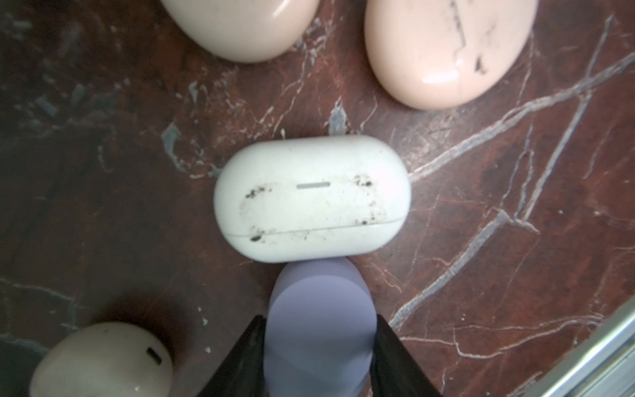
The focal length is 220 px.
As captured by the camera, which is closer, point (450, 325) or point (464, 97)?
point (464, 97)

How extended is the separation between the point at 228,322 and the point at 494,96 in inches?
5.74

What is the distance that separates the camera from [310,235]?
2.81 inches

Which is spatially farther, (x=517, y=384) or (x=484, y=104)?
(x=517, y=384)

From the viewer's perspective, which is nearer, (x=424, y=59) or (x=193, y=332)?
(x=424, y=59)

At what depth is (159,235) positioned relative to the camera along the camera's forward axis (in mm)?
93

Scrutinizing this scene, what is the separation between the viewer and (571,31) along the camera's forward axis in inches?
3.26

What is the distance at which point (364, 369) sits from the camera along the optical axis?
82 mm

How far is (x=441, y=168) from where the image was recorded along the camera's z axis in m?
0.093

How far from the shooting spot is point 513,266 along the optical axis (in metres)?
0.106

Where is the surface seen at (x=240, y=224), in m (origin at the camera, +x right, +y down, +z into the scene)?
(-0.024, 0.008, 0.069)

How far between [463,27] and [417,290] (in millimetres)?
97

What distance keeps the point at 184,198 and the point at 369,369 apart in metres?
0.097

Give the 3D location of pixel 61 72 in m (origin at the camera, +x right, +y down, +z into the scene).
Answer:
(-0.090, -0.041, 0.078)

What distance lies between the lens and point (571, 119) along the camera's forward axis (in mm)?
91

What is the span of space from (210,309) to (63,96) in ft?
0.311

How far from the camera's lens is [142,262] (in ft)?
0.314

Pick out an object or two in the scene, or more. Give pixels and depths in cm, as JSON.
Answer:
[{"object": "lilac case", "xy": [319, 340], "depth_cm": 8.0}, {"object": "white case", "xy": [312, 199], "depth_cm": 6.8}]
